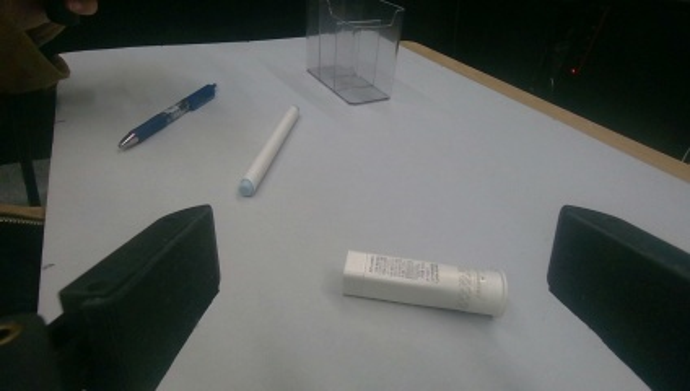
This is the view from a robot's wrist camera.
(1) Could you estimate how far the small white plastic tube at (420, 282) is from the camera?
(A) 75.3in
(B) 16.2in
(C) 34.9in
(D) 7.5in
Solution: D
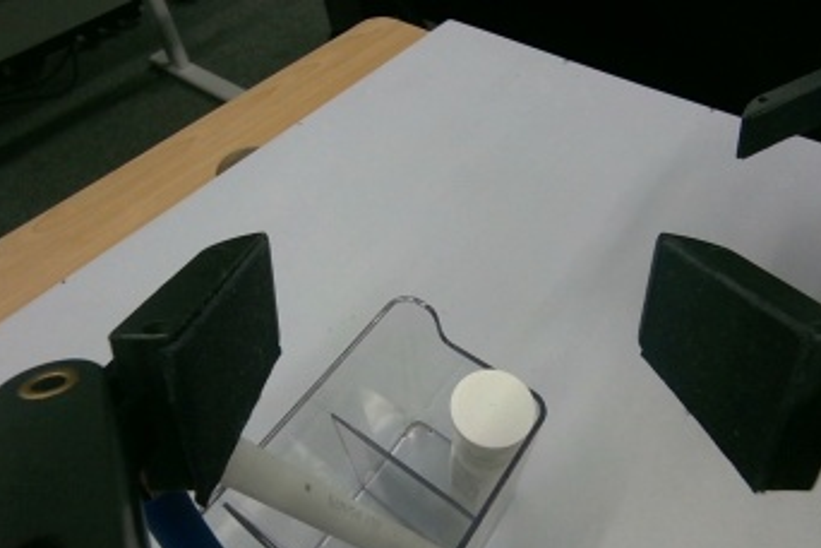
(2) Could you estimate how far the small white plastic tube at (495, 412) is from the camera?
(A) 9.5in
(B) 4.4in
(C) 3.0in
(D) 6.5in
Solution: D
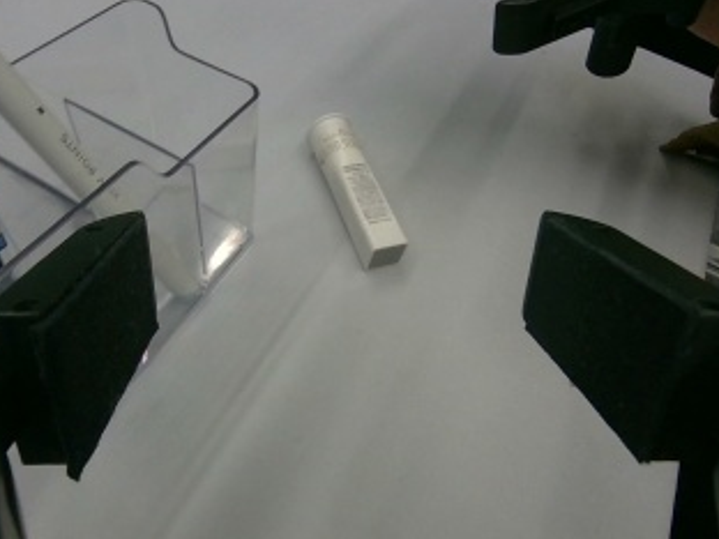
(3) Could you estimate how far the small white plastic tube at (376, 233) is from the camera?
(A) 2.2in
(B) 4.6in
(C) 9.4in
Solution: C
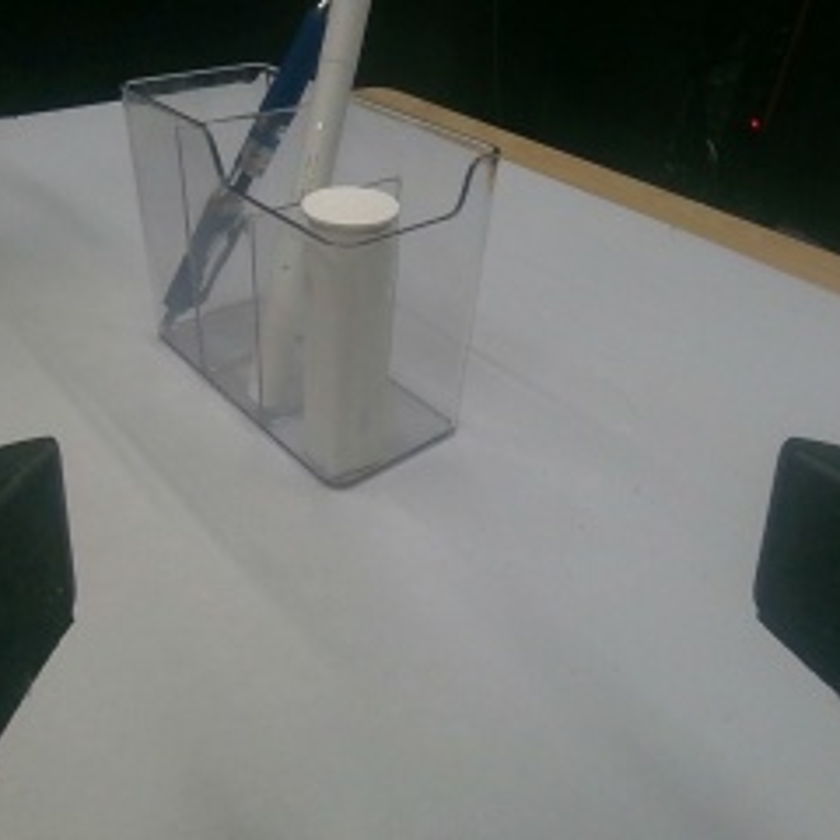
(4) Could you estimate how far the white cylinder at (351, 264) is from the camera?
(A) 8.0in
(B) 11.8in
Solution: A
